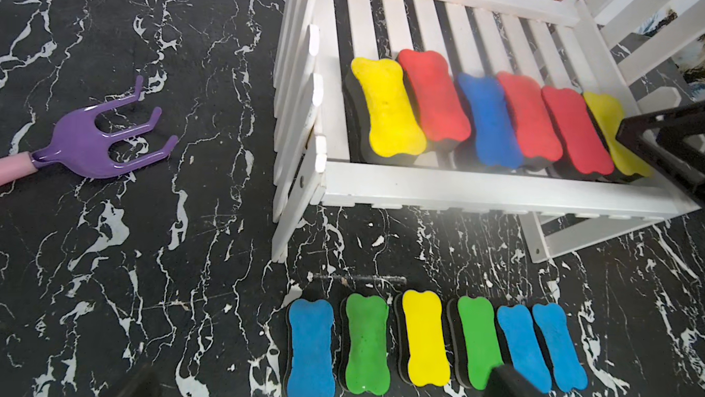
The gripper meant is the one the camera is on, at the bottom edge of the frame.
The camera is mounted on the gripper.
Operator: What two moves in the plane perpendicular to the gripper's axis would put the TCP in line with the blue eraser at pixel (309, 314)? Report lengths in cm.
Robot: Left 1.2 centimetres; down 12.4 centimetres.
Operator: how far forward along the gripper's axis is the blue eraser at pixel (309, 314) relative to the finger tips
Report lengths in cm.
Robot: Approximately 14.5 centimetres.
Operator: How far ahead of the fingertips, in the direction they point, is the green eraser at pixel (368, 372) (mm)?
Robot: Approximately 120 millimetres.
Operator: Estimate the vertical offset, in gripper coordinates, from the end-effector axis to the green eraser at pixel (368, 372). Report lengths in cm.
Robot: Down 15.7 centimetres.
